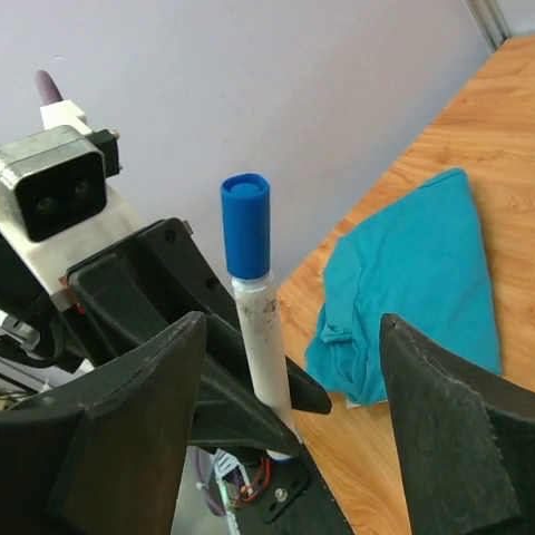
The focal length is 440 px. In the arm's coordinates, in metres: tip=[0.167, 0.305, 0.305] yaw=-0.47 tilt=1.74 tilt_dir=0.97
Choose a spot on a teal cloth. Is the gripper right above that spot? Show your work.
Teal cloth: pixel (411, 262)
Spot straight below the gripper: (276, 321)
Offset right in the image ≈ -0.018 m (measured parallel to the ground, though from here the point appears right of the landing spot)
Offset up in the image ≈ 0.318 m
Image right, in the arm's axes = (cos(yaw), sin(yaw)) = (cos(-0.47), sin(-0.47)) = (0.892, -0.453)
Image up, in the arm's axes = (-sin(yaw), cos(yaw)) = (0.453, 0.892)
Move = offset right × image right + offset up × image up = -0.018 × (0.892, -0.453) + 0.318 × (0.453, 0.892) = (0.128, 0.292) m
New position = tip + move = (0.167, 0.305) + (0.128, 0.292) = (0.295, 0.597) m
Distance to move = √(0.128² + 0.292²) = 0.319 m
Lined up (within 0.02 m)? 0.319 ≥ 0.02, so no
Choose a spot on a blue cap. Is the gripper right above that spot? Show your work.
Blue cap: pixel (245, 192)
Spot straight below the gripper: (276, 321)
Offset right in the image ≈ 0.022 m (measured parallel to the ground, though from here the point appears left of the landing spot)
Offset up in the image ≈ 0.007 m
Image right, in the arm's axes = (cos(yaw), sin(yaw)) = (cos(-0.47), sin(-0.47)) = (0.892, -0.453)
Image up, in the arm's axes = (-sin(yaw), cos(yaw)) = (0.453, 0.892)
Move = offset right × image right + offset up × image up = 0.022 × (0.892, -0.453) + 0.007 × (0.453, 0.892) = (0.023, -0.004) m
New position = tip + move = (0.167, 0.305) + (0.023, -0.004) = (0.190, 0.301) m
Distance to move = √(0.023² + (-0.004)²) = 0.023 m
Lined up (within 0.02 m)? 0.023 ≥ 0.02, so no
